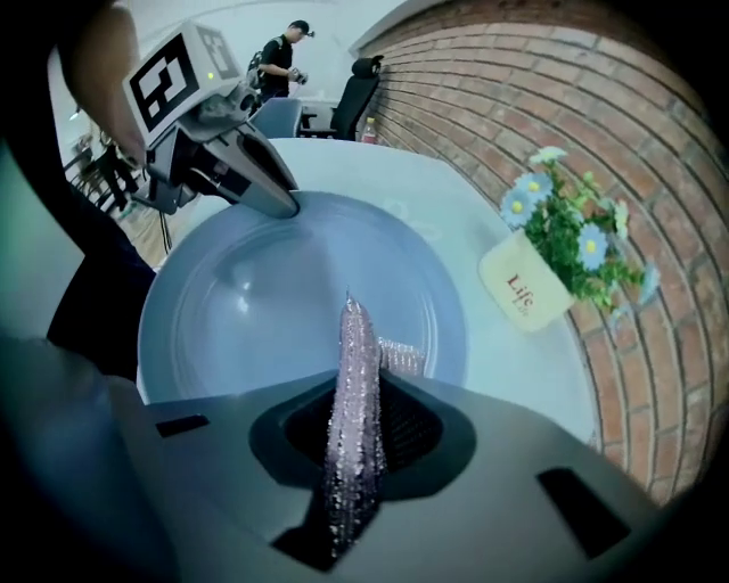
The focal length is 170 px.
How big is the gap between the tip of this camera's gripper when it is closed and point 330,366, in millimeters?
22

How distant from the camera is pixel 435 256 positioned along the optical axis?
14.9 centimetres

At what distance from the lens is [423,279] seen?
0.151m

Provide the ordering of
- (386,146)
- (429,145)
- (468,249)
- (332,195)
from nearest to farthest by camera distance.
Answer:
(332,195) → (468,249) → (429,145) → (386,146)

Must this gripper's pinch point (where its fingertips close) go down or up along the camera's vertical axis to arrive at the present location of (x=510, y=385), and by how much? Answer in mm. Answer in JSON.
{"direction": "down", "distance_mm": 48}

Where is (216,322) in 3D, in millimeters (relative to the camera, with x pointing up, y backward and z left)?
(-28, -114, 122)

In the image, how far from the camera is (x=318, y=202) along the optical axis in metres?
0.164

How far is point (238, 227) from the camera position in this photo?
0.135 metres

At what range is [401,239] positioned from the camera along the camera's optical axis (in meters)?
0.165

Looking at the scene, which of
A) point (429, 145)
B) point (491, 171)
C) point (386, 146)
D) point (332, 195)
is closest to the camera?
point (332, 195)

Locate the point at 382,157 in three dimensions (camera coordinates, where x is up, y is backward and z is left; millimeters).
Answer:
(306, -346, -37)

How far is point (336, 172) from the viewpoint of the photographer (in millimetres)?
264

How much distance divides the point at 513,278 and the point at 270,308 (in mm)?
242

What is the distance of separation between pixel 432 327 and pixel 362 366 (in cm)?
7.4

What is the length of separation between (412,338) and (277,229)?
0.163m

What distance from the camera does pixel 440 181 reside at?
34.6 centimetres

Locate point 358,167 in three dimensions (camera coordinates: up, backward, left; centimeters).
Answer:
(23.0, -29.0, 1.6)

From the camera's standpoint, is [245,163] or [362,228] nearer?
[245,163]

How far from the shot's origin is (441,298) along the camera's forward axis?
0.451ft

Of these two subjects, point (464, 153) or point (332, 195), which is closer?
point (332, 195)

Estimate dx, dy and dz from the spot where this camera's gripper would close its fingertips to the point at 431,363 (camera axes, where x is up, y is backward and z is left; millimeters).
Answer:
(-6, -18, -58)

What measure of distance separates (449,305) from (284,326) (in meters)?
0.132

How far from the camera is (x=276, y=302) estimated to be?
13.3cm

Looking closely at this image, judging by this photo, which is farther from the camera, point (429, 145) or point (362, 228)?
point (429, 145)

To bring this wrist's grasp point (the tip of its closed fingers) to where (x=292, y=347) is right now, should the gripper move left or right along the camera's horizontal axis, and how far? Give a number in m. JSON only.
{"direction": "left", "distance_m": 0.049}

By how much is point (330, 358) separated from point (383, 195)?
0.241 meters

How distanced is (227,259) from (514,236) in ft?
0.993
